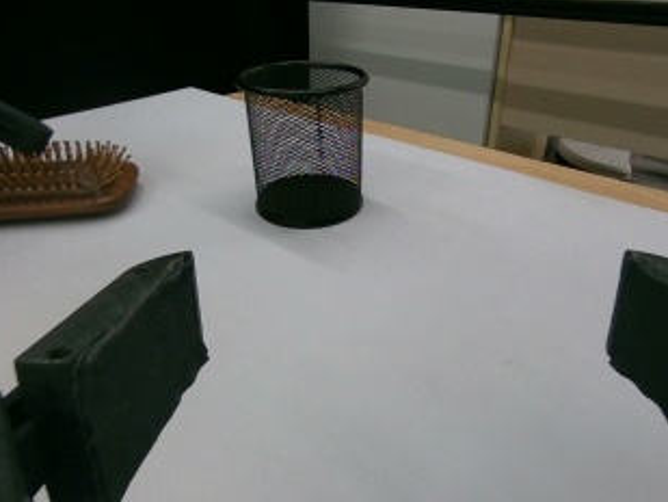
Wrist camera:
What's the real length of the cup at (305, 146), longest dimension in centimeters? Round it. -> 13 cm
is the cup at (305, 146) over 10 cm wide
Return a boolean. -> False
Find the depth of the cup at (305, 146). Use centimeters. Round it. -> 30 cm
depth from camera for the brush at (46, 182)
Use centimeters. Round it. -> 35 cm
